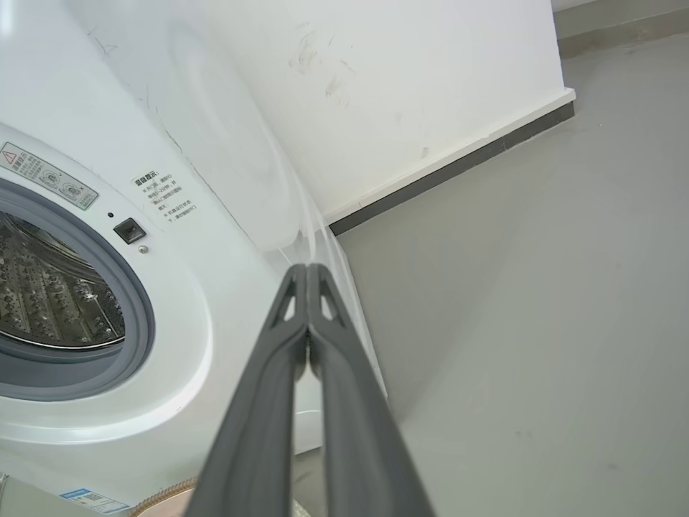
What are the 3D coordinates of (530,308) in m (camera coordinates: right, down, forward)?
(0.314, 0.085, 0.633)

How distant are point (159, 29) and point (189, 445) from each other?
0.572 meters

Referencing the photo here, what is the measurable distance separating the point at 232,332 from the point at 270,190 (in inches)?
8.42

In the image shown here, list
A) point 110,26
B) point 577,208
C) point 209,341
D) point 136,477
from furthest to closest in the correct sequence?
point 577,208, point 136,477, point 209,341, point 110,26

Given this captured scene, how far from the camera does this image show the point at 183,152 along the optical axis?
27.9 centimetres

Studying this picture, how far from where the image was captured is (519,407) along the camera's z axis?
529 mm

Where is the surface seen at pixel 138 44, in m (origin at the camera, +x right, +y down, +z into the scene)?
(-0.183, -0.192, 0.290)

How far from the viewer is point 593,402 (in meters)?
0.495

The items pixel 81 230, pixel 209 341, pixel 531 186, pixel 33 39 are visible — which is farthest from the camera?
pixel 531 186

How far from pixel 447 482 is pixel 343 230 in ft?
2.319

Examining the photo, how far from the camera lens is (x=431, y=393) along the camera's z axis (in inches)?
23.64

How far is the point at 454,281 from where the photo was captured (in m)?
0.749

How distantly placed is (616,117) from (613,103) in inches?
2.73

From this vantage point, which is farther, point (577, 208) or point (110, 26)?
point (577, 208)

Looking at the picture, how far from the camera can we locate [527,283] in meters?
0.670

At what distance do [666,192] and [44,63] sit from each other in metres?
0.905

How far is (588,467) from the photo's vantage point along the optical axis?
44.5 centimetres

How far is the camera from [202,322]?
15.88 inches

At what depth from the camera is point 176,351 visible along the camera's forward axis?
17.01 inches

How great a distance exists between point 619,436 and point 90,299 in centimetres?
88.8

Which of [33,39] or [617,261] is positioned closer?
[33,39]

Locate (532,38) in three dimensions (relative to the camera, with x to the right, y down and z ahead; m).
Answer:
(0.432, -0.507, 0.840)

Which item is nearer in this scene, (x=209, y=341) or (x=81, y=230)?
(x=81, y=230)
